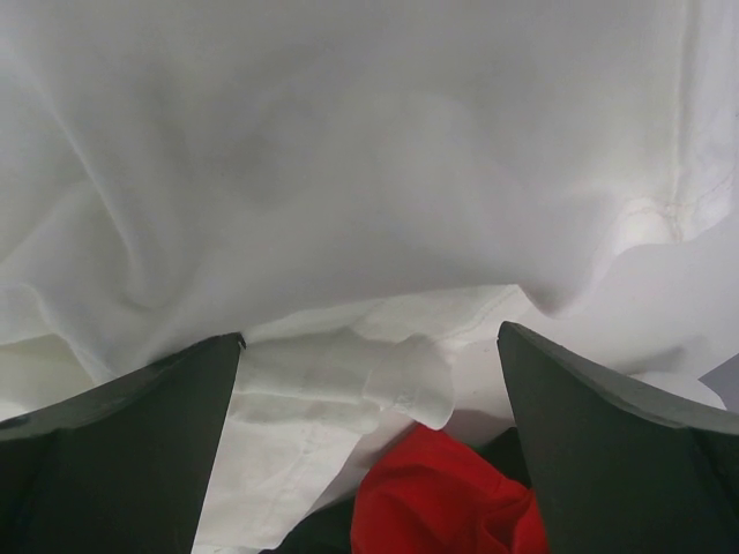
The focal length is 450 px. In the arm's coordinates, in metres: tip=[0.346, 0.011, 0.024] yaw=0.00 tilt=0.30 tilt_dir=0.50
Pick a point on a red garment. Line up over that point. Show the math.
Red garment: at (432, 499)
Going straight down, the gripper lands at: (361, 320)
Gap right in the image ~ 0.028 m
Gap up in the image ~ -0.116 m
Image right, in the arm's axes = (cos(yaw), sin(yaw)) = (cos(0.00), sin(0.00)) = (1.000, 0.000)
Image up, in the arm's axes = (-sin(yaw), cos(yaw)) = (0.000, 1.000)
Move = gap right * image right + gap up * image up = 0.028 * (1.000, 0.000) + (-0.116) * (0.000, 1.000) = (0.028, -0.116) m
Goal = tip + move = (0.346, 0.011) + (0.028, -0.116) = (0.374, -0.105) m
Length of the move = sqrt(0.028**2 + (-0.116)**2) = 0.119 m
Lined up to begin with (within 0.02 m)? 0.119 >= 0.02, so no
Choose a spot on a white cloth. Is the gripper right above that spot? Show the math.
White cloth: at (224, 166)
Going straight down, the gripper lands at: (361, 320)
Gap right in the image ~ -0.032 m
Gap up in the image ~ 0.062 m
Image right, in the arm's axes = (cos(yaw), sin(yaw)) = (cos(0.00), sin(0.00)) = (1.000, 0.000)
Image up, in the arm's axes = (-sin(yaw), cos(yaw)) = (0.000, 1.000)
Move = gap right * image right + gap up * image up = -0.032 * (1.000, 0.000) + 0.062 * (0.000, 1.000) = (-0.032, 0.062) m
Goal = tip + move = (0.346, 0.011) + (-0.032, 0.062) = (0.314, 0.073) m
Length of the move = sqrt((-0.032)**2 + 0.062**2) = 0.070 m
Lined up (within 0.02 m)? 0.070 >= 0.02, so no
